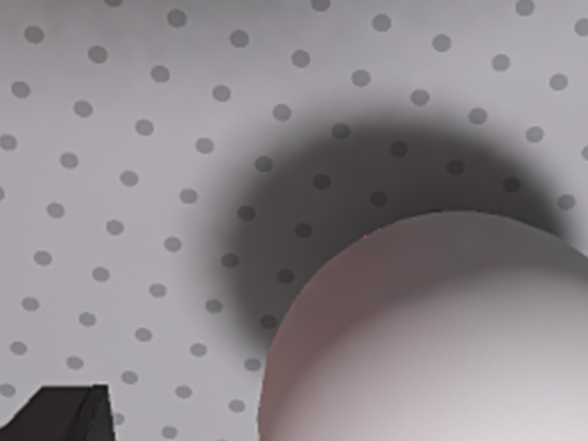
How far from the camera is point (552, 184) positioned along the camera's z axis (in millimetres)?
207

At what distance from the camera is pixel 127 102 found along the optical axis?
8.06 inches

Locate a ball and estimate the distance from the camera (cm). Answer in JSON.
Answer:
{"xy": [460, 414], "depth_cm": 16.0}

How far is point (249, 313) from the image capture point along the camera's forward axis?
8.92 inches

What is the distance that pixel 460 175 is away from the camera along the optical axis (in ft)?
0.680
